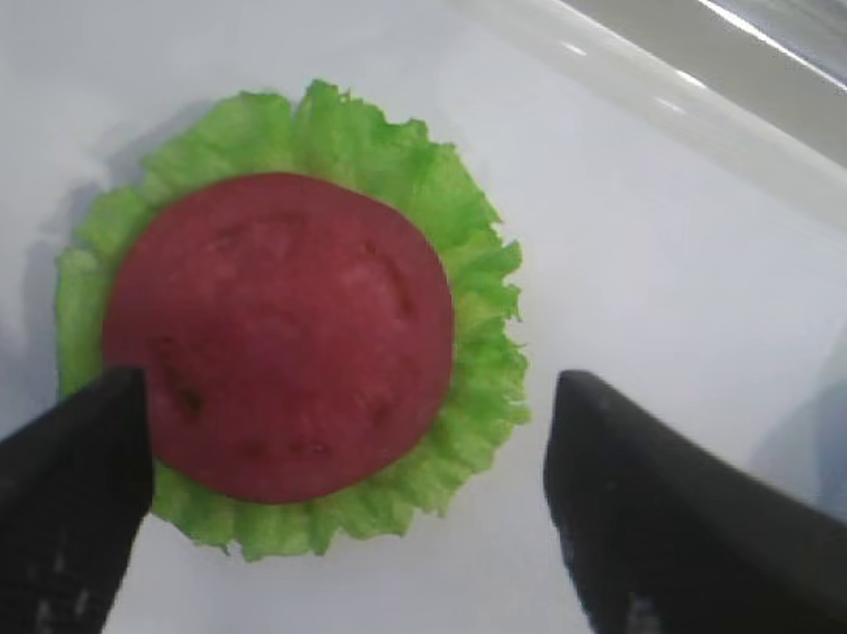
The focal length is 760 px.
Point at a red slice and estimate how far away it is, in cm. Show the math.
Location: (283, 309)
Endpoints: (208, 187), (360, 478)
Span in pixels = sqrt((360 - 208)^2 + (478 - 187)^2) = 328 px
Real span: about 7.9 cm
Distance = focal length * real span / span in pixels = 760 * 7.9 / 328 = 18.3 cm
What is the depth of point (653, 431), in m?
0.096
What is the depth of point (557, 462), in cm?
11.9
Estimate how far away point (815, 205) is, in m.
0.228
